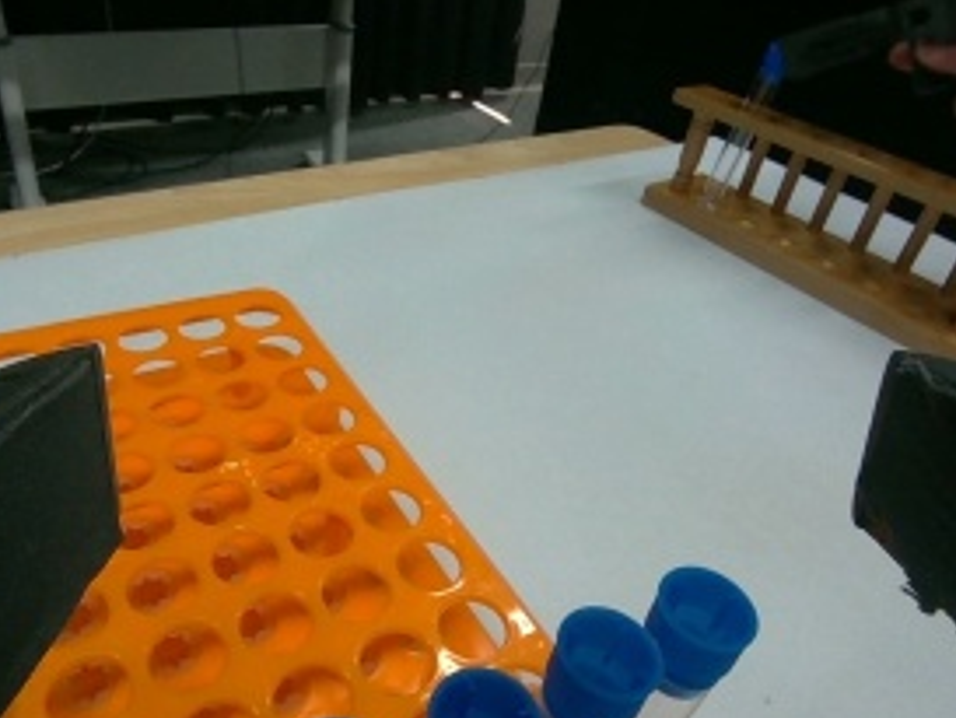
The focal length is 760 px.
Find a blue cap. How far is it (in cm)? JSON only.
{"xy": [607, 670], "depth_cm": 11.8}
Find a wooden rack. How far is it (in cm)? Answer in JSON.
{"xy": [947, 320], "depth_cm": 43.5}
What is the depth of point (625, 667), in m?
0.12
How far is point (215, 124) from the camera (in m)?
2.27
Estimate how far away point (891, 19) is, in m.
0.39
